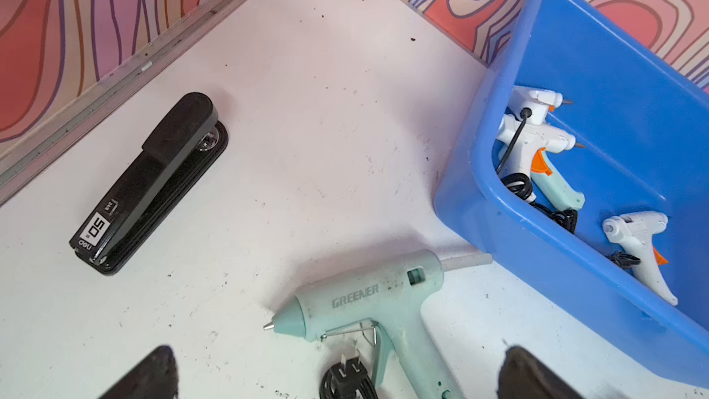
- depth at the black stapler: 27 cm
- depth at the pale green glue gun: 29 cm
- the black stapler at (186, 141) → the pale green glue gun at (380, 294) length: 20 cm
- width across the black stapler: 5 cm
